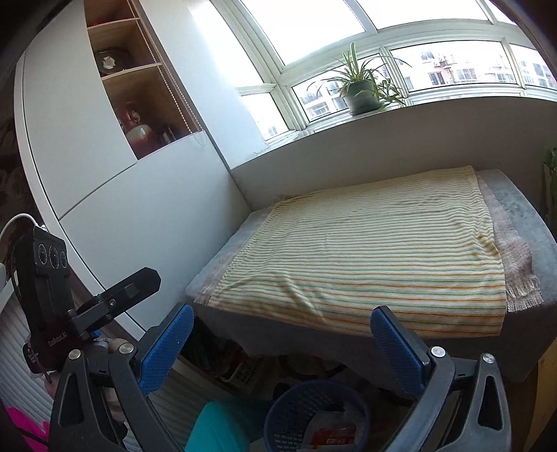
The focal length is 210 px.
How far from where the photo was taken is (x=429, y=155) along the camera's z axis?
0.41 metres

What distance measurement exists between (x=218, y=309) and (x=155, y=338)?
1.206ft

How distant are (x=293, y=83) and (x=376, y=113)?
0.94 m

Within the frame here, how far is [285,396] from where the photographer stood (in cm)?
42.9

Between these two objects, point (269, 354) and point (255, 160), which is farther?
point (255, 160)

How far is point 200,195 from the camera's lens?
69.4cm

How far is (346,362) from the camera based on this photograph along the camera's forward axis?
0.33m

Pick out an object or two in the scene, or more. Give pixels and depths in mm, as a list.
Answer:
- striped sheet [376, 257]: 294 mm
- white cupboard [115, 195]: 459 mm
- blue basket [311, 412]: 487 mm

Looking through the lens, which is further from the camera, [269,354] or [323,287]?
[269,354]

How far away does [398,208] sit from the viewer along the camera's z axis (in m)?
0.37

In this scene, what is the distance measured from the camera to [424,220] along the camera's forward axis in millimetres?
300

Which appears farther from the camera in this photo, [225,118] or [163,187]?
[225,118]

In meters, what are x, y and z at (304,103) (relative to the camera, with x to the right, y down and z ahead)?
(0.156, -0.902, 1.184)

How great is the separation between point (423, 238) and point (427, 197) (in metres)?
0.13

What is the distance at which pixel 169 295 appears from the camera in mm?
585

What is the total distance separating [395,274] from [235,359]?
29.36 inches

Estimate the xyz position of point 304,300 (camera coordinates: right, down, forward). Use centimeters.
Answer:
(3.4, 8.4, 29.4)

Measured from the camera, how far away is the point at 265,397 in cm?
79.0
